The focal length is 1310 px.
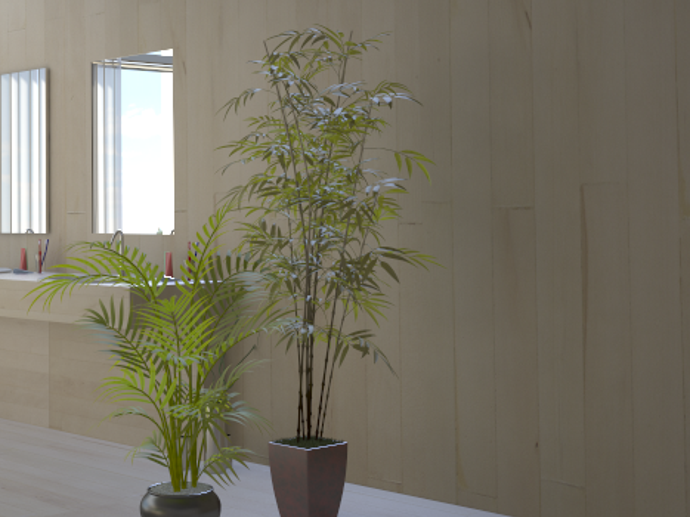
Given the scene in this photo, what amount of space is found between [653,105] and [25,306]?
3051mm

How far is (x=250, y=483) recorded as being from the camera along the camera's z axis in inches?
208

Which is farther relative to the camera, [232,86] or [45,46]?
[45,46]

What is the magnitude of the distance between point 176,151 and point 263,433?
136 cm

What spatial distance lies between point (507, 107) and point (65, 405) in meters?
2.91

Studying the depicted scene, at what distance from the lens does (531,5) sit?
15.2 feet

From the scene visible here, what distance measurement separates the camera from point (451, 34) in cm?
487

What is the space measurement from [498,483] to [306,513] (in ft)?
2.34

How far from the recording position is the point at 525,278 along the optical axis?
15.4ft

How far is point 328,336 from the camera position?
468 centimetres

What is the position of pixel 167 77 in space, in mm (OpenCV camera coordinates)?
(-829, -847, 6041)

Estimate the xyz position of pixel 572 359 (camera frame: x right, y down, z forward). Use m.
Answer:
(0.77, 0.34, 4.57)

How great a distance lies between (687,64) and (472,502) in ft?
5.77

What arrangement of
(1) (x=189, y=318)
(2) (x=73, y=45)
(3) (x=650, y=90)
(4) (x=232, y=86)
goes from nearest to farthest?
(1) (x=189, y=318) < (3) (x=650, y=90) < (4) (x=232, y=86) < (2) (x=73, y=45)

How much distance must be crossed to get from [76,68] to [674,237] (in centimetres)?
342

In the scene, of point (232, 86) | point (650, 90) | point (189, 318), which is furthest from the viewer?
point (232, 86)

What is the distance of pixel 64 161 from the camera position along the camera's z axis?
6.64 metres

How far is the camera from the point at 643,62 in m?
4.34

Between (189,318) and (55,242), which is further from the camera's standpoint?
(55,242)

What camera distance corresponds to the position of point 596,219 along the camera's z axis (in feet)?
14.7

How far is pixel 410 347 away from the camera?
507cm

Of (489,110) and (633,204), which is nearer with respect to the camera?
(633,204)

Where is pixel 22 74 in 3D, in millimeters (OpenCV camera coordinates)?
(-1725, -984, 6851)
